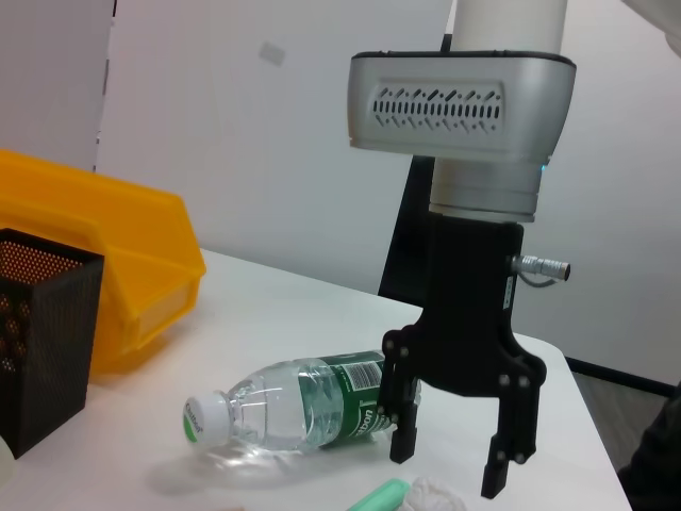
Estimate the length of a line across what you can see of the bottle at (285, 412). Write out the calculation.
Real size ≈ 5.7 cm
Edges: (278, 363), (292, 451)
Size in pixels = √((292 − 278)² + (451 − 363)²) = 89 px
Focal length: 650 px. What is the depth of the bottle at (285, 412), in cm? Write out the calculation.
Distance = focal length × real size ÷ size in pixels = 650 × 5.7 ÷ 89 = 41.6 cm
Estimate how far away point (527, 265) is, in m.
0.314
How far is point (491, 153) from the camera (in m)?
0.284
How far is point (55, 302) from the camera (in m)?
0.368
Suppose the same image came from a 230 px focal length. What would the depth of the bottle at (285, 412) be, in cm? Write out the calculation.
Distance = focal length × real size ÷ size in pixels = 230 × 5.7 ÷ 89 = 14.7 cm
